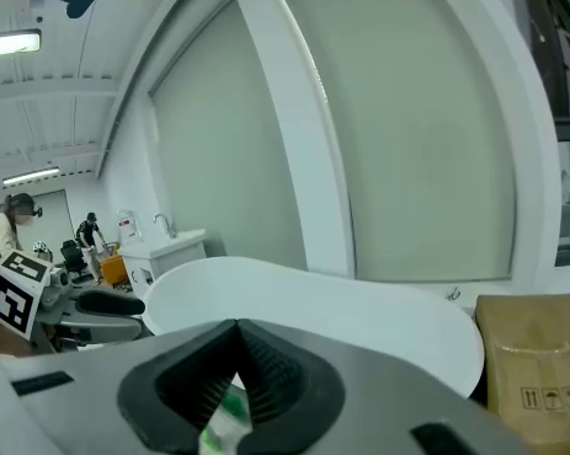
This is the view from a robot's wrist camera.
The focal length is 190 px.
In this image, the depth of the surface at (165, 162) is roughly 145 cm.
Of the tub at (339, 304) and the surface at (150, 132), the shallower in depth is the tub at (339, 304).
As for the surface at (356, 225) and the surface at (287, 236), the farther away is the surface at (287, 236).
Relative to the camera, the surface at (100, 98) sits at a depth of 122 cm.
Relative to the camera, the surface at (149, 189) sits at a depth of 150 cm.
The z-distance from the camera to the surface at (156, 187) is 146 cm.
